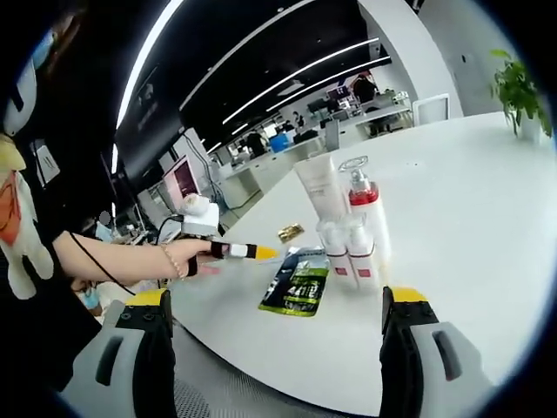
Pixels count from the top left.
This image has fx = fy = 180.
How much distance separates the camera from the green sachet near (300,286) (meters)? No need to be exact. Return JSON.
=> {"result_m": 0.30}
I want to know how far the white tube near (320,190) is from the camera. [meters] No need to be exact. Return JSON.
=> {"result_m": 0.24}
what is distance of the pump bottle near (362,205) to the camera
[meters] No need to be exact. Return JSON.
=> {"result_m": 0.21}
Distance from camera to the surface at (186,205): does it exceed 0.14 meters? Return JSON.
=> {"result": true}
